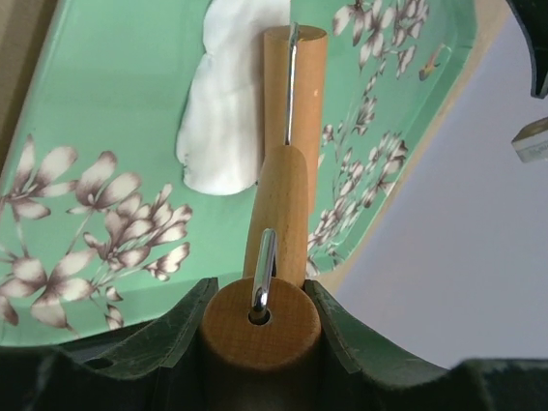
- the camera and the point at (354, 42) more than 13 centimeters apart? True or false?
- True.
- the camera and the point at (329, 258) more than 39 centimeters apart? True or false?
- True.
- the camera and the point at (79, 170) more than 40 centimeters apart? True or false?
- False.
